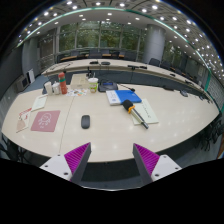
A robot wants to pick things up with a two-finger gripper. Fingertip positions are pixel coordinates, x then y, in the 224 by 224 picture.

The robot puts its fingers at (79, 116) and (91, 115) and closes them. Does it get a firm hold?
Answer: No

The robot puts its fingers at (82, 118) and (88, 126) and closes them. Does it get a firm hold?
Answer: No

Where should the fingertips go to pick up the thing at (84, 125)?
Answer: [[79, 122], [91, 121]]

